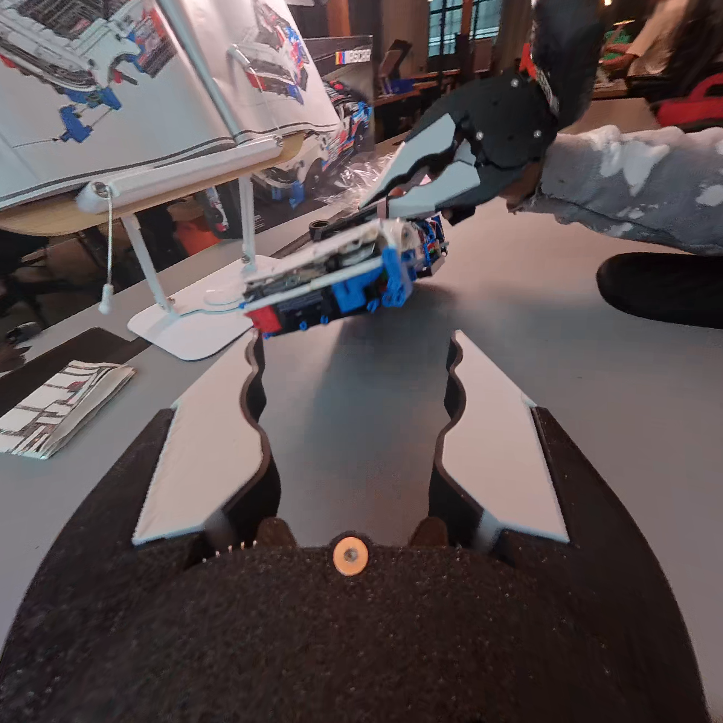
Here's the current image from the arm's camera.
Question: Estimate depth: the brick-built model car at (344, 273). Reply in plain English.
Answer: The depth of the brick-built model car at (344, 273) is 0.169 meters.

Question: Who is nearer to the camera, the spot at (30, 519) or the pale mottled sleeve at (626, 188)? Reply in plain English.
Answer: Looking at the spot at (30, 519) and the pale mottled sleeve at (626, 188), the camera sits closer to the spot at (30, 519).

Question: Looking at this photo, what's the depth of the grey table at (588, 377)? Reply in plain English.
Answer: Relative to the camera, the grey table at (588, 377) sits at a depth of 0.264 meters.

